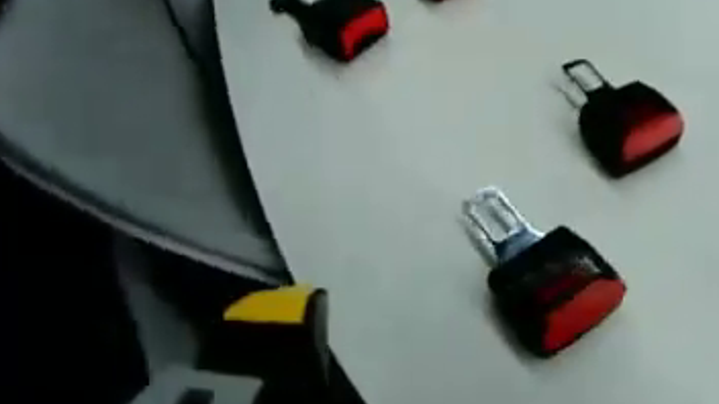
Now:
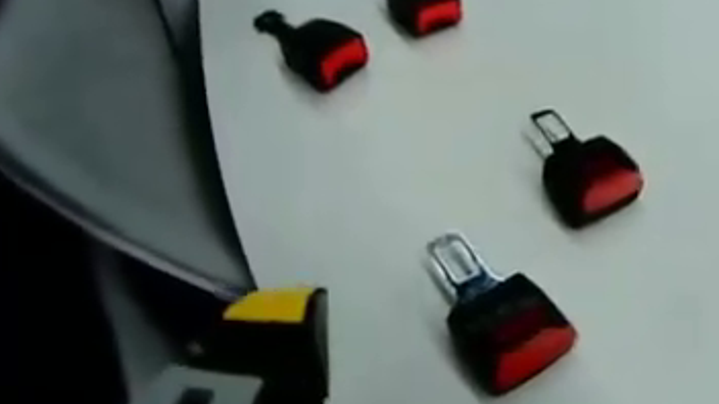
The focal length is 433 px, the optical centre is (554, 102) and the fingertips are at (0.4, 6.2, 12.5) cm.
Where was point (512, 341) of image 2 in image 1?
[558, 299]
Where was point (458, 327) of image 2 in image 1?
[500, 287]
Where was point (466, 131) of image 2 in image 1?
[495, 87]
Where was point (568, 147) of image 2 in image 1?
[603, 95]
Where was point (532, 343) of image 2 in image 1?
[580, 300]
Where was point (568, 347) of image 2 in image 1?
[618, 302]
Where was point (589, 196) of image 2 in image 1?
[629, 143]
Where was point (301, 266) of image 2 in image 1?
[329, 240]
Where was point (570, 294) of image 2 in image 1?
[617, 247]
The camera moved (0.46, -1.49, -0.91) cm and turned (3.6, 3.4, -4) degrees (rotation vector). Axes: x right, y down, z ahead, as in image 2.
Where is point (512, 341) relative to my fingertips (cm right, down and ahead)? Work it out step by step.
In image 1: (558, 299)
Lens distortion: too large to triangulate
Depth ≈ 17.3 cm
Right of the camera ≈ -1.9 cm
Down from the camera ≈ 10.8 cm
Offset = (right, down, depth) − fingertips = (-1.9, 10.8, 17.3) − (0.4, 6.2, 12.5) = (-2.3, 4.6, 4.8) cm
If I closed now, would that point be between the fingertips? no
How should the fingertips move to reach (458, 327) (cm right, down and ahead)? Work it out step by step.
In image 1: (500, 287)
Lens distortion: too large to triangulate
Depth ≈ 18.1 cm
Right of the camera ≈ -4.5 cm
Down from the camera ≈ 10.7 cm
Offset = (right, down, depth) − fingertips = (-4.5, 10.7, 18.1) − (0.4, 6.2, 12.5) = (-4.9, 4.5, 5.6) cm
If I closed now, would that point be between the fingertips? no
